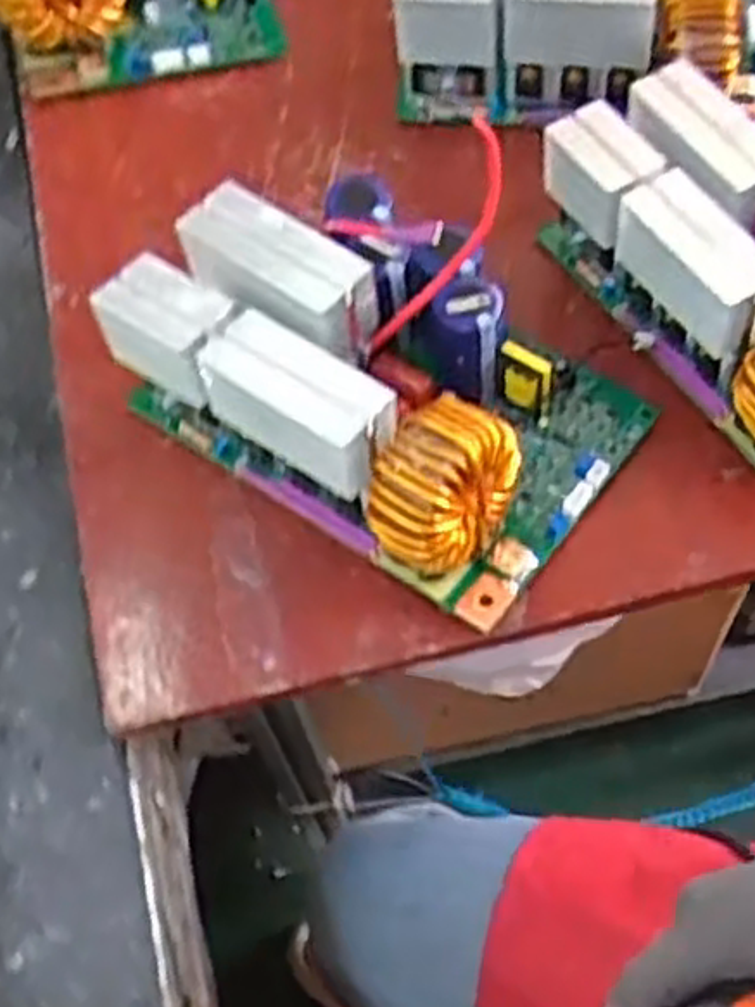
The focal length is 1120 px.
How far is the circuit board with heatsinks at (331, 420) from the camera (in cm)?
47.2
